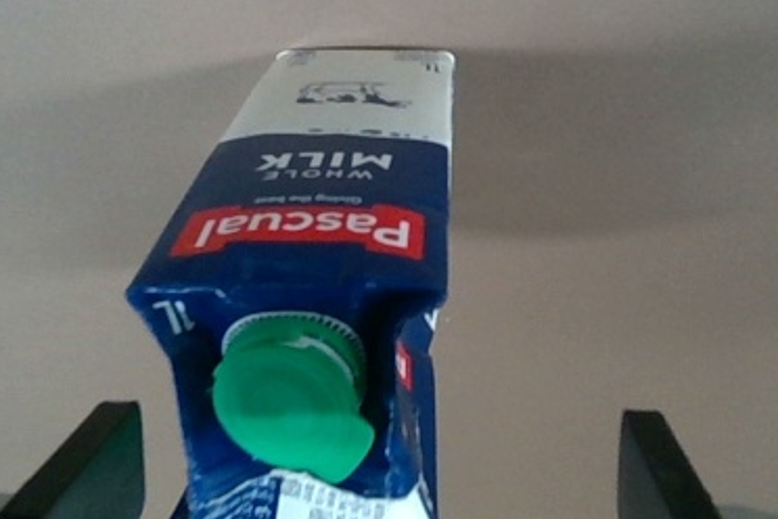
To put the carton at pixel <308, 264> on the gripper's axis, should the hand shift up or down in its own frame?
Up.
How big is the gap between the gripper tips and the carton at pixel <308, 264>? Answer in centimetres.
About 4.1 centimetres.
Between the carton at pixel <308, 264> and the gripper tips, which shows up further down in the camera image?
The gripper tips.
